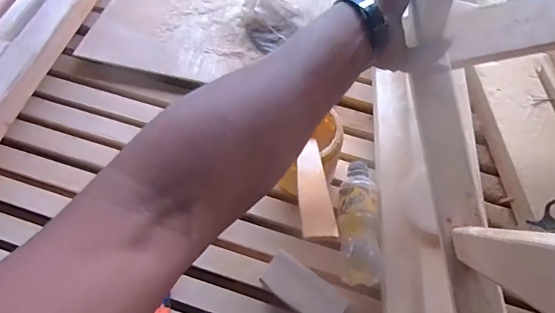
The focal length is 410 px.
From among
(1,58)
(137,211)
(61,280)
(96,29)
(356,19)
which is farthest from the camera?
(96,29)

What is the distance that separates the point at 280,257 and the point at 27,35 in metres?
0.53

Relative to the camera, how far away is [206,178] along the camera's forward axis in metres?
0.27

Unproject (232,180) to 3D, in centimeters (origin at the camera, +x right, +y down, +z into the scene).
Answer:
(-3.0, 1.6, 28.5)

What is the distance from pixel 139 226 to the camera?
24.1cm

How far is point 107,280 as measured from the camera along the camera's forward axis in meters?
0.21

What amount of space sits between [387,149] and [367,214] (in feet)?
0.38

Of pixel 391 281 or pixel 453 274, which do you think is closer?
pixel 453 274

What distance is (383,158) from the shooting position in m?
0.62

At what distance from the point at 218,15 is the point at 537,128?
0.55 metres

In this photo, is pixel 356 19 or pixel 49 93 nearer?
pixel 356 19

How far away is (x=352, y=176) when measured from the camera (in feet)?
1.98

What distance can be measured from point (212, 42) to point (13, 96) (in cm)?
31.6

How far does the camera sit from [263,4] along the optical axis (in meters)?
0.70

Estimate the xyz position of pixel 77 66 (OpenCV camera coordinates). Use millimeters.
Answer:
(-341, -155, 713)

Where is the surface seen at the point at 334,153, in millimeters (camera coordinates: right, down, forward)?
(72, -5, 507)

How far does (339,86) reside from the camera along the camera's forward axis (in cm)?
36.2

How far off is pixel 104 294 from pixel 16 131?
1.950ft

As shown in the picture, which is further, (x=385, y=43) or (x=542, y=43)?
(x=542, y=43)

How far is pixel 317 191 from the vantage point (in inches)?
16.02

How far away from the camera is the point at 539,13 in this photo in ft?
1.58

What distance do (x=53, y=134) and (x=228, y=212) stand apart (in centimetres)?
58.2

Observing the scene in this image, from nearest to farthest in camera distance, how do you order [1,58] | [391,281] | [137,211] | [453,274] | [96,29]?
[137,211], [453,274], [391,281], [1,58], [96,29]
